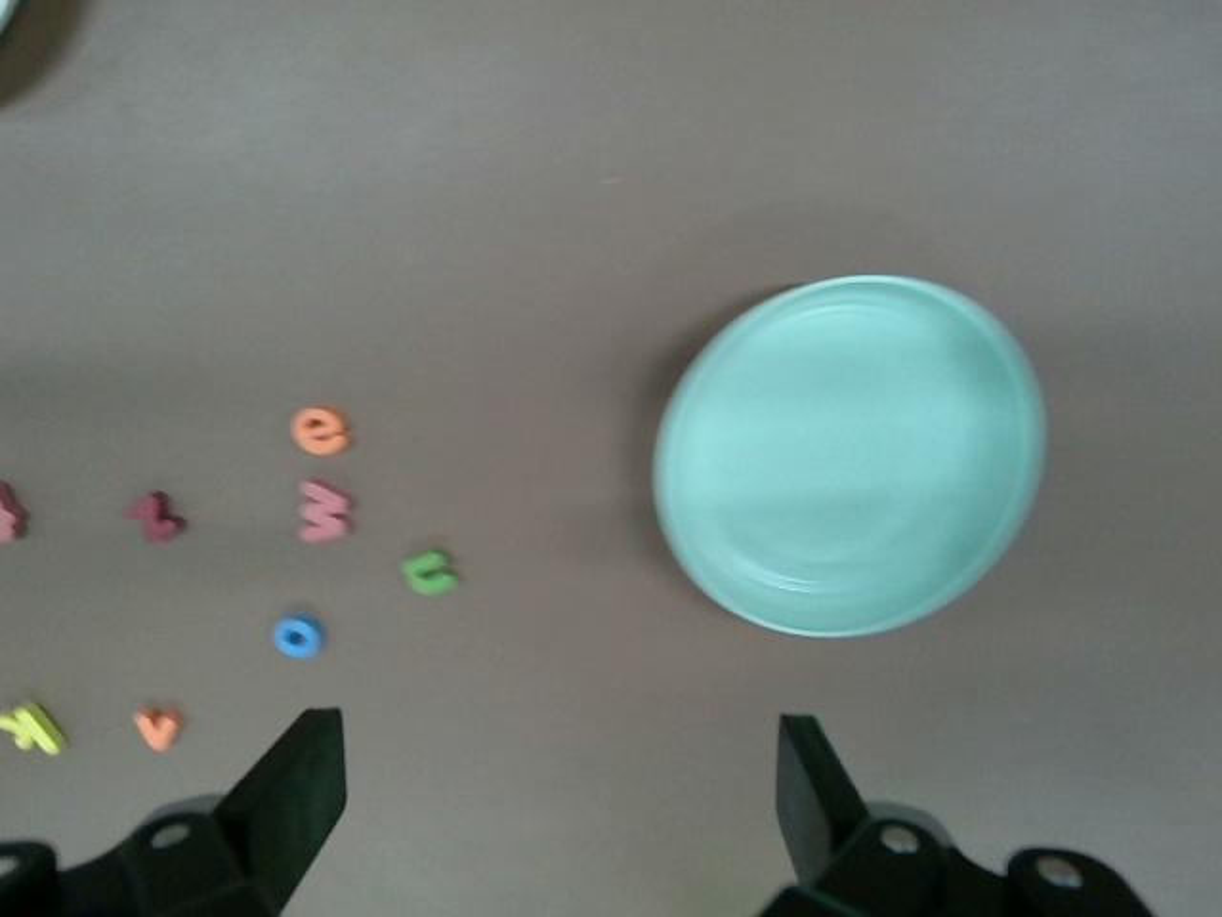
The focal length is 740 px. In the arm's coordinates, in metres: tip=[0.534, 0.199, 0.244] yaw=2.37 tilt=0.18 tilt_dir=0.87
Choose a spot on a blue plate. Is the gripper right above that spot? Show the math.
Blue plate: pixel (850, 453)
Where the gripper would land: (585, 438)
Gap right in the picture ≈ 0.144 m
Gap up in the picture ≈ -0.009 m
Picture right, in the arm's axes = (cos(yaw), sin(yaw)) = (cos(2.37), sin(2.37)) = (-0.717, 0.697)
Picture up, in the arm's axes = (-sin(yaw), cos(yaw)) = (-0.697, -0.717)
Move = gap right × picture right + gap up × picture up = 0.144 × (-0.717, 0.697) + (-0.009) × (-0.697, -0.717) = (-0.097, 0.107) m
New position = tip + move = (0.534, 0.199) + (-0.097, 0.107) = (0.437, 0.306) m
Length of the move = √((-0.097)² + 0.107²) = 0.144 m
Lined up (within 0.02 m)? 0.144 ≥ 0.02, so no
